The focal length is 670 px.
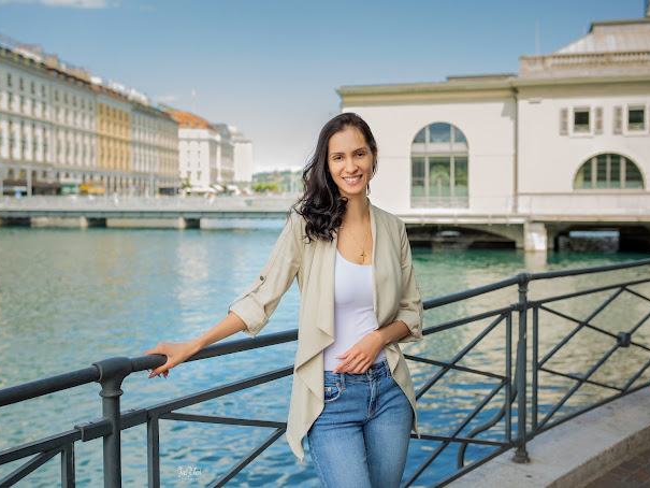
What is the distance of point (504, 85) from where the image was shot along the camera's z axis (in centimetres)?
3257

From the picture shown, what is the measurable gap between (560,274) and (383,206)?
97.5ft

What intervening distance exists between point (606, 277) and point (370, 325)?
815 inches

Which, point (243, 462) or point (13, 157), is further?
point (13, 157)

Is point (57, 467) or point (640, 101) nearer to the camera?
point (57, 467)

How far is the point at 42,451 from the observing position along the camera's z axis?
1797 millimetres

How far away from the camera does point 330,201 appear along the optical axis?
7.33 feet

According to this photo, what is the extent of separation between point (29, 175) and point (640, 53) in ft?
206

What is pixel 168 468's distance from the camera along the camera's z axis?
725 centimetres

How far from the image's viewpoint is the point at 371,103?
3442 cm

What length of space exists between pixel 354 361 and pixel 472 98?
32888 millimetres

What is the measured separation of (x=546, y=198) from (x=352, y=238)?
3003cm

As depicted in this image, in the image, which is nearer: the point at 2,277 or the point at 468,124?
the point at 2,277

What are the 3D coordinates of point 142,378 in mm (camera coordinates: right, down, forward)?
(-2836, 2094, 10403)

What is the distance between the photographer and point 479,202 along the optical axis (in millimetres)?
33114

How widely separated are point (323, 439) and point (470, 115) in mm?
32938

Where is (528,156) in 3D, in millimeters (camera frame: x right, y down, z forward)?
(9917, -4277, 32530)

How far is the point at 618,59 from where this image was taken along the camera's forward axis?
32269 mm

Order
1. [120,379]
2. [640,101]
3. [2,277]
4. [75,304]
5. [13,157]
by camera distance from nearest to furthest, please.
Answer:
[120,379] → [75,304] → [2,277] → [640,101] → [13,157]

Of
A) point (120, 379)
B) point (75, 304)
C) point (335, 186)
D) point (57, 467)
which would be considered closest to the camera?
point (120, 379)

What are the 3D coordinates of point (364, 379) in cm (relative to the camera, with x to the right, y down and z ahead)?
(13, 44, 214)

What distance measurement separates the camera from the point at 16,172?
73.6m

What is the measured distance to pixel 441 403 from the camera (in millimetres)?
8744
